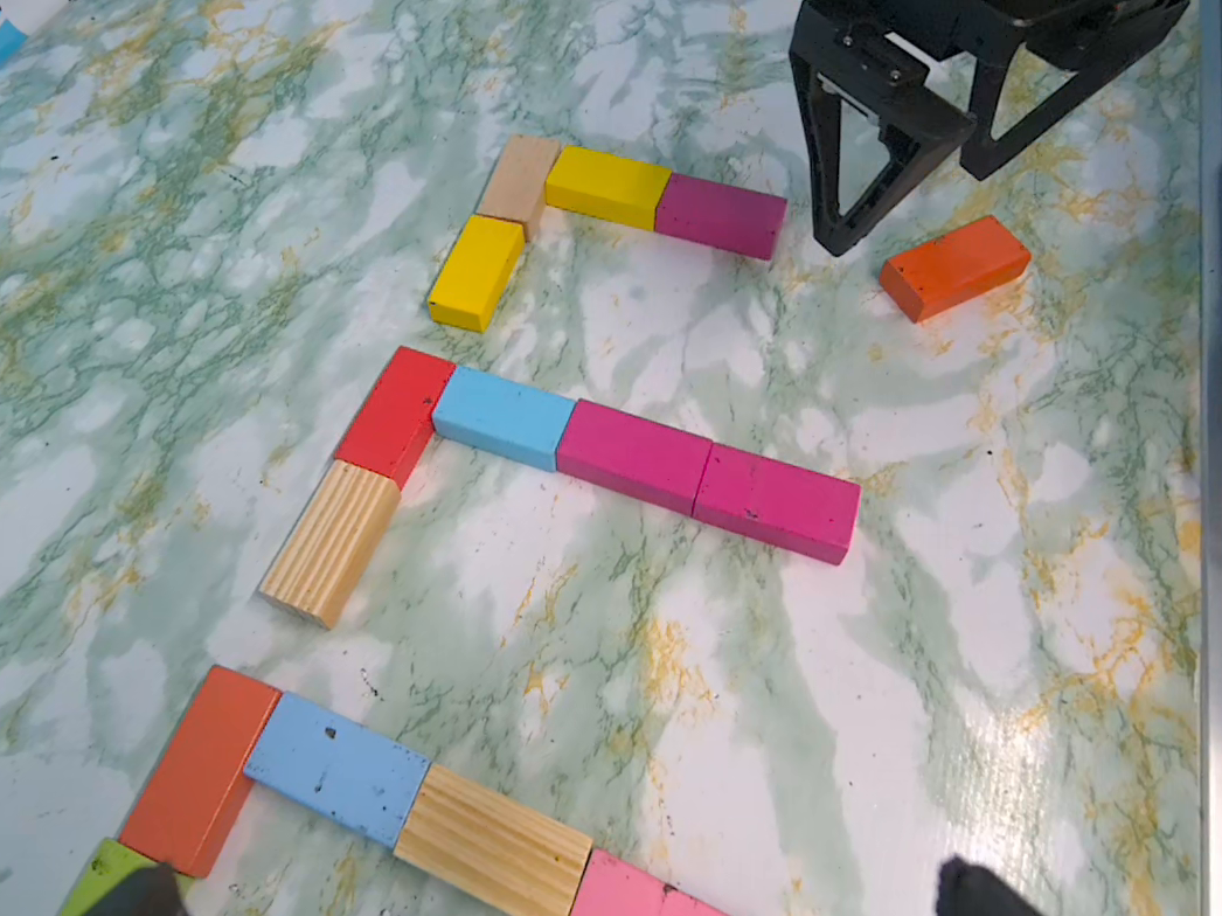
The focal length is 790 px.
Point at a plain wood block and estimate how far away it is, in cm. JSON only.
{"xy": [499, 849], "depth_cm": 25.5}
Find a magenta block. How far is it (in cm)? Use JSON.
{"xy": [779, 504], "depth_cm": 30.9}
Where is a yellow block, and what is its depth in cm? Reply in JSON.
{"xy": [476, 276], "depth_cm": 38.0}
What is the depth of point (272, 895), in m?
0.265
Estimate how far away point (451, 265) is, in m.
0.384
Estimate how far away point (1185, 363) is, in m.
0.348
